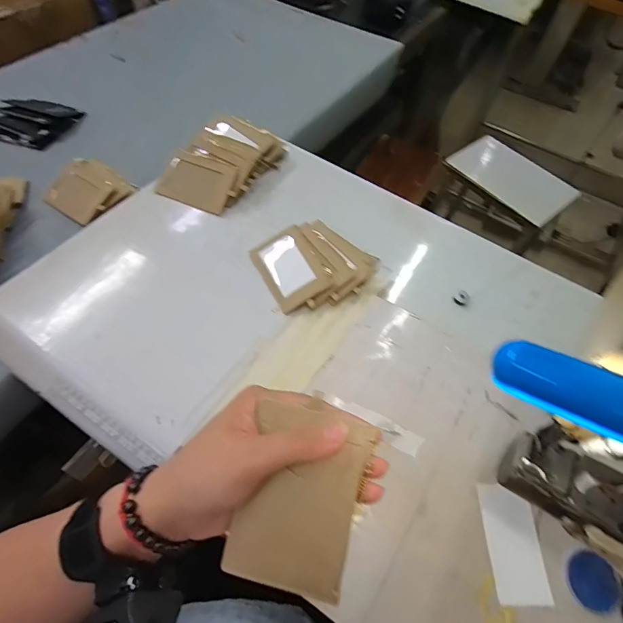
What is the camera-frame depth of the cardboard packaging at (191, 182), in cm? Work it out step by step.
Edge pixels: (164, 170), (229, 194)
True span parallel to the image plane ≈ 10.1 cm
Span in the image = sqrt((229 - 164)^2 + (194 - 170)^2) = 69 px
Focal length ≈ 400 px
Depth = focal length * true span / span in the image = 400 * 10.1 / 69 = 58.6 cm
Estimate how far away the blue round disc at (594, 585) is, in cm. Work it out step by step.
Edge pixels: (573, 553), (612, 611)
True span parallel to the image plane ≈ 6.4 cm
Span in the image = sqrt((612 - 573)^2 + (611 - 553)^2) = 70 px
Depth = focal length * true span / span in the image = 400 * 6.4 / 70 = 36.6 cm
